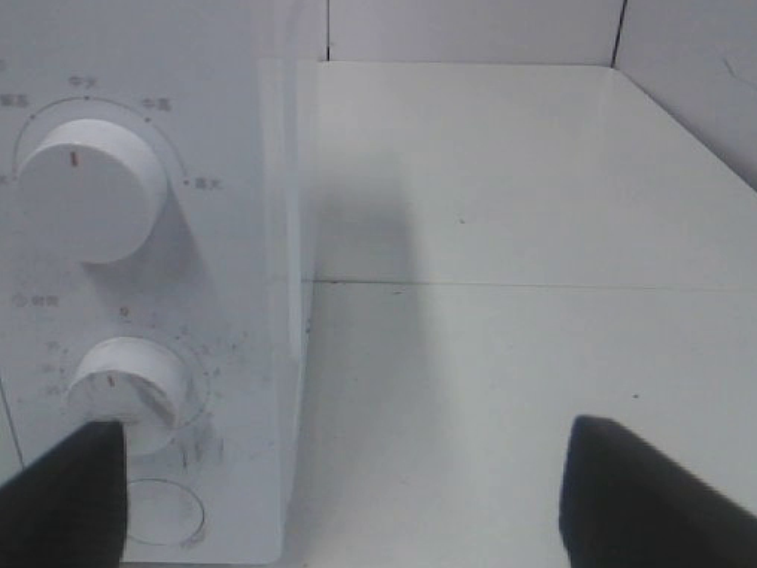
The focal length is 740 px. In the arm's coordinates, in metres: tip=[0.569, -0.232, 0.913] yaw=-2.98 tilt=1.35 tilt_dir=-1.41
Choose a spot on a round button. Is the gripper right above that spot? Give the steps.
Round button: at (93, 184)
Spot straight below the gripper: below the image
Offset right in the image ~ -0.066 m
Offset up in the image ~ 0.098 m
Image right, in the arm's axes = (cos(yaw), sin(yaw)) = (cos(-2.98), sin(-2.98)) = (-0.987, -0.161)
Image up, in the arm's axes = (-sin(yaw), cos(yaw)) = (0.161, -0.987)
Move = offset right * image right + offset up * image up = -0.066 * (-0.987, -0.161) + 0.098 * (0.161, -0.987) = (0.081, -0.086) m
New position = tip + move = (0.569, -0.232) + (0.081, -0.086) = (0.650, -0.318) m
Distance to move = sqrt(0.081**2 + (-0.086)**2) = 0.118 m
Lined up (within 0.02 m)? 0.118 >= 0.02, so no
